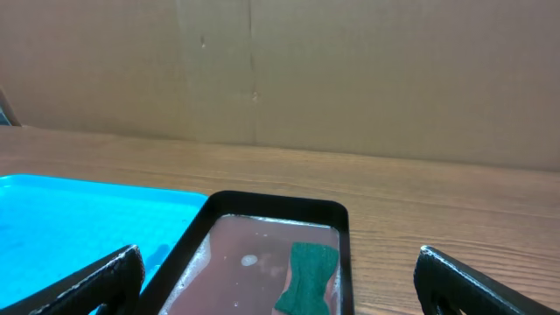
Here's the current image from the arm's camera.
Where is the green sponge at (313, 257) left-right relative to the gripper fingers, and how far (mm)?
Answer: 42 mm right.
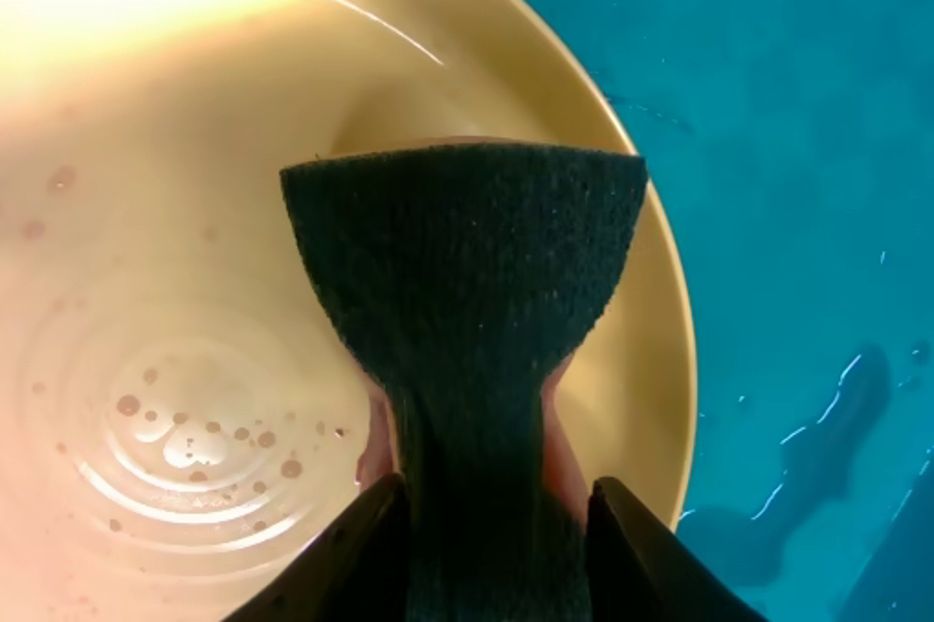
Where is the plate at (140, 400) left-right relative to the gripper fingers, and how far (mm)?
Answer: 68 mm left.
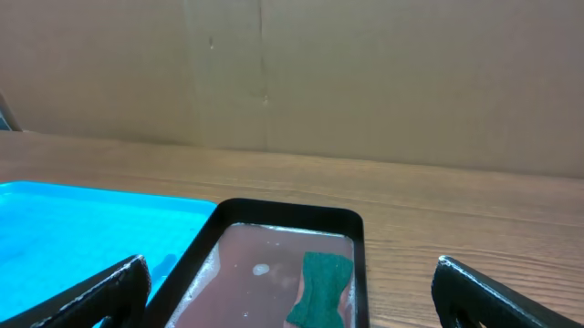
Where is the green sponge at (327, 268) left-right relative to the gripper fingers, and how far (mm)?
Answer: 42 mm right.
